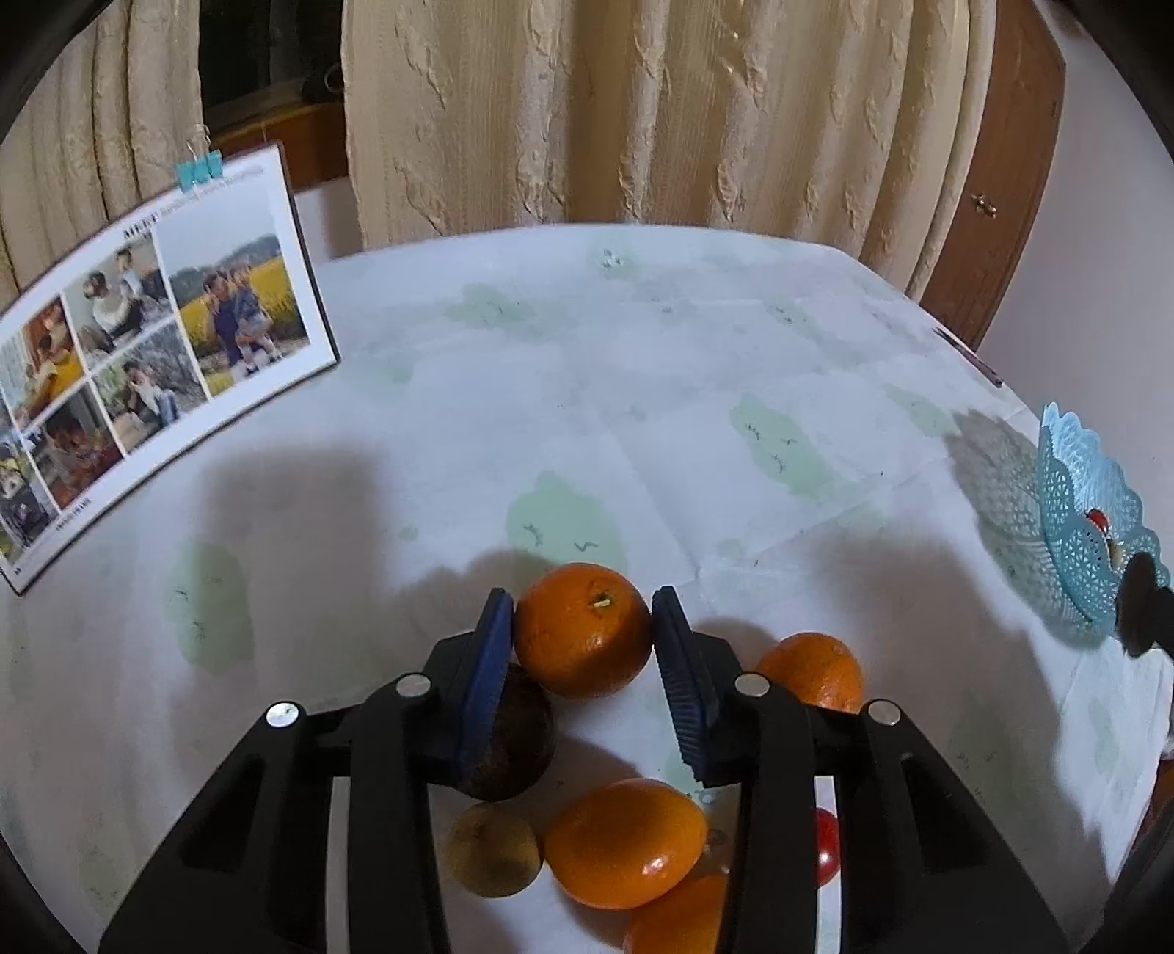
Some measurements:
width of the round orange located at <582, 635>?
1: 1.8 cm
2: 7.8 cm
3: 0.8 cm
4: 3.7 cm
4
How far is the dark brown fruit located at <513, 748> away from the small tan fruit located at <493, 847>?
1: 1.5 cm
2: 5.7 cm
3: 2.9 cm
3
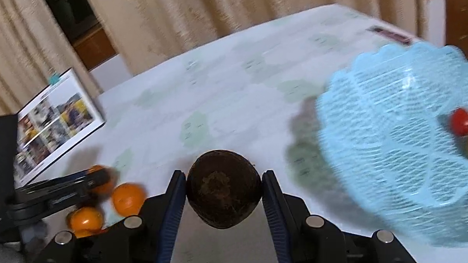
width of the larger dark brown fruit located at <223, 191>?
1: 7.3 cm
2: 2.3 cm
3: 4.1 cm
4: 1.2 cm
3
How far is the light blue lattice basket located at <398, 111> away from the larger dark brown fruit located at <223, 191>?
1: 20.5 cm
2: 34.7 cm
3: 58.6 cm
4: 99.0 cm
1
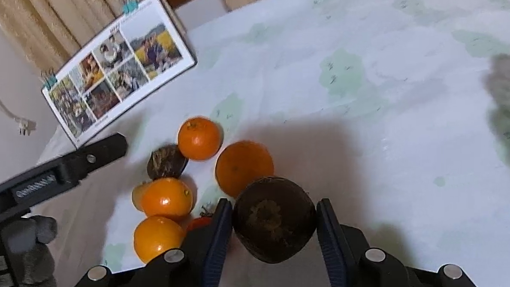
width of the large dark brown fruit located at <273, 223>?
1: 2.0 cm
2: 3.9 cm
3: 2.8 cm
4: 1.4 cm
2
How far is the small dark fruit located at <167, 161> away from the large dark brown fruit located at <273, 223>?
1: 29.4 cm
2: 14.4 cm
3: 60.0 cm
2
